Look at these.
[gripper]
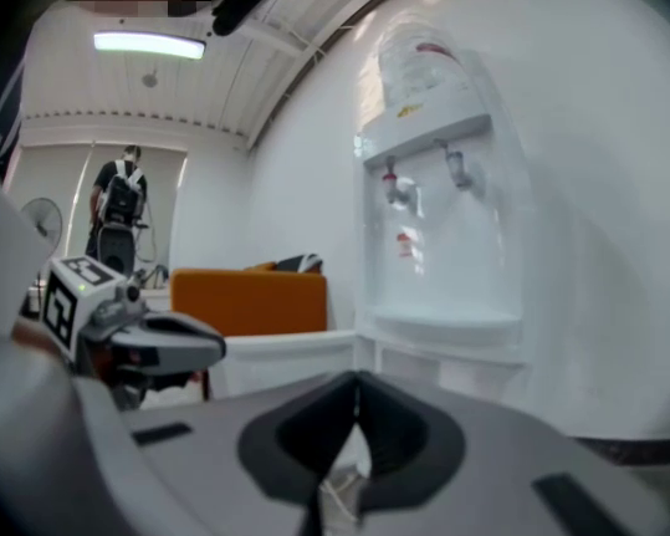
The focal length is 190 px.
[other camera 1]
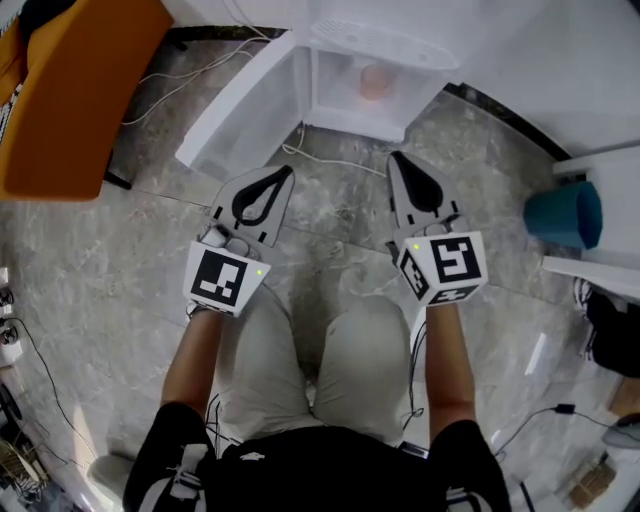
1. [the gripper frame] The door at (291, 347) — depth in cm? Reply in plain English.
It's about 32.3 centimeters away.
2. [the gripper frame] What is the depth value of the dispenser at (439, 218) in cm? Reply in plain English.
About 26.3 centimeters.
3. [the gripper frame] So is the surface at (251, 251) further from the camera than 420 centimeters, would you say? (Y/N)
N
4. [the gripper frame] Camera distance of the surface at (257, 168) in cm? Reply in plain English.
Depth: 262.1 centimeters.
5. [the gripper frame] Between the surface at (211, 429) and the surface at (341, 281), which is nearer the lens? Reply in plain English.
The surface at (211, 429) sits closer.
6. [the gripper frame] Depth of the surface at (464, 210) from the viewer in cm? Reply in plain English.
About 23.3 centimeters.
